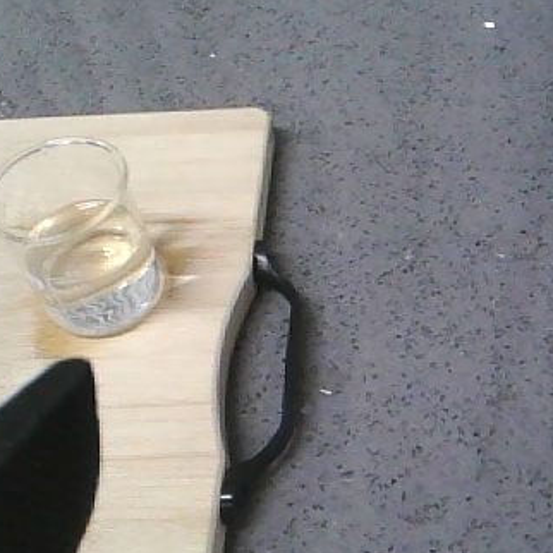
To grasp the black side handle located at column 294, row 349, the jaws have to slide left.
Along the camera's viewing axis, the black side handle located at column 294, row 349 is 32 cm out.
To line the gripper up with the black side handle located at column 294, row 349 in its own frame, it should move 3 cm to the left and 10 cm down.
